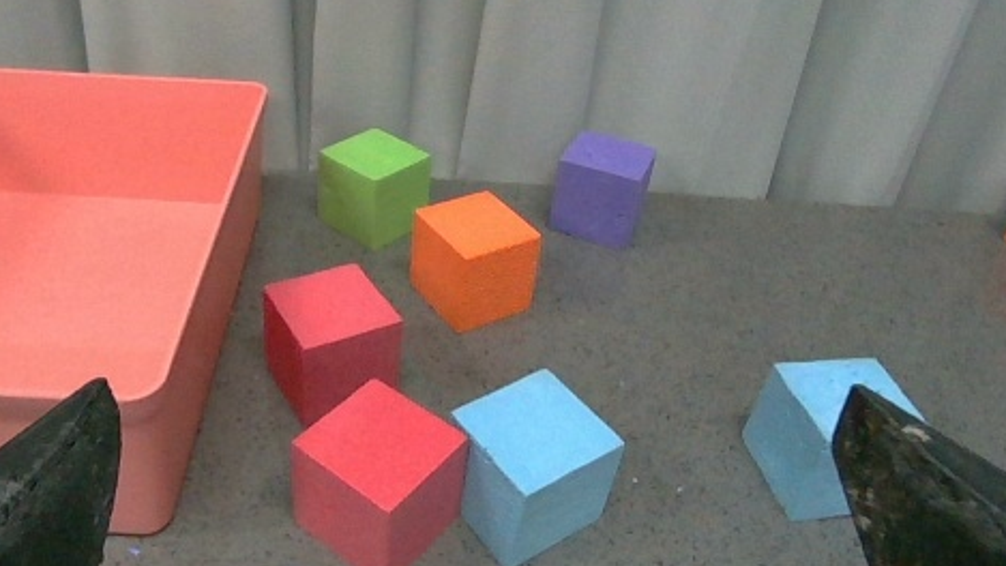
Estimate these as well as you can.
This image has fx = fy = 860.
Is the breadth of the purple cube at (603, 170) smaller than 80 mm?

Yes.

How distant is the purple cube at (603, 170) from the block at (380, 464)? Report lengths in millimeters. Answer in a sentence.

My estimate is 333 mm.

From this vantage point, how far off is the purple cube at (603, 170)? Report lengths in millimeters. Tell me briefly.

Close to 633 mm.

